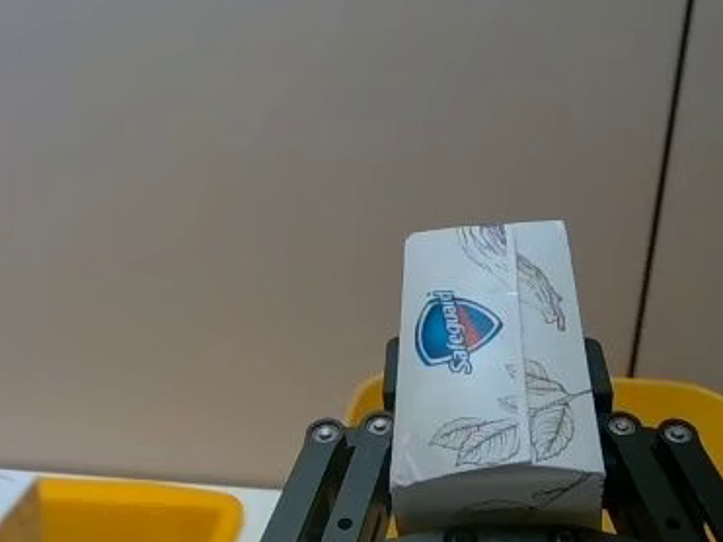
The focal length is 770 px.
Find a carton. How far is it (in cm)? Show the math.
Pixel: (495, 424)
Endpoints: (397, 377), (586, 373)
Apparent span = √((586 − 397)² + (377 − 373)²) = 189 px
Actual span ≈ 3.3 cm
Depth = focal length × actual span ÷ apparent span = 770 × 3.3 ÷ 189 = 13.4 cm
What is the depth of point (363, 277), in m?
0.432
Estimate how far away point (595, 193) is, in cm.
41.2
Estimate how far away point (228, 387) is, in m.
0.460
